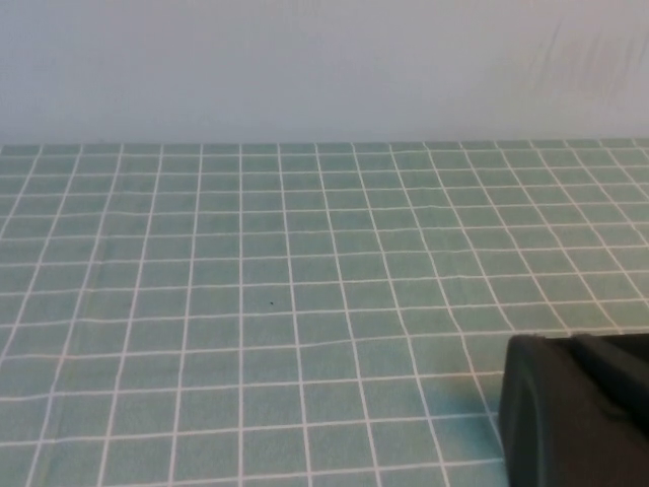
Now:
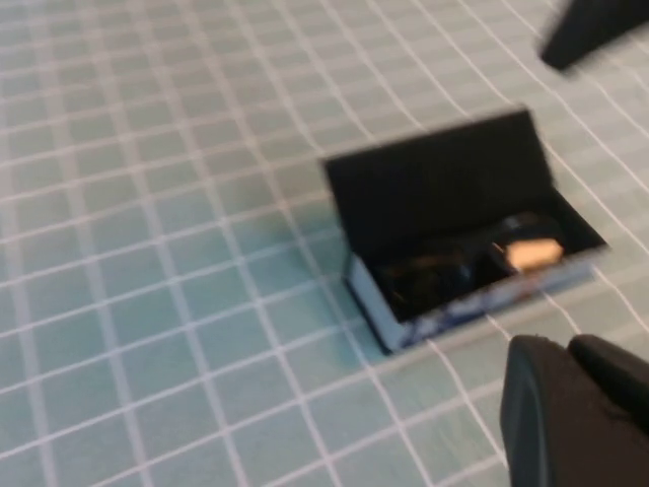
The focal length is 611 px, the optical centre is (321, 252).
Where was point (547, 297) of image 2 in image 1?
out of view
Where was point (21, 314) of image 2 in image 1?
[239, 419]
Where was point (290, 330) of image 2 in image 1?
out of view
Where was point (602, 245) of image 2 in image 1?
out of view
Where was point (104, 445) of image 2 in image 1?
out of view
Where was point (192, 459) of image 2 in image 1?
out of view
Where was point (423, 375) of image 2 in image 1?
out of view
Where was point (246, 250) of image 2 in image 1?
[438, 414]
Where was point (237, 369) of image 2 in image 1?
out of view
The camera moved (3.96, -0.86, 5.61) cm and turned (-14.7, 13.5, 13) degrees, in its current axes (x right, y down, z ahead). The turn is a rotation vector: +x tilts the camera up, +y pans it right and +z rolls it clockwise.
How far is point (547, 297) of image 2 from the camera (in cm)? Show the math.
In image 1: out of view, so can't triangulate
Depth ≈ 41.1 cm
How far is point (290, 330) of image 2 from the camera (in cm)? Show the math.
In image 1: out of view, so can't triangulate
Depth ≈ 39.1 cm
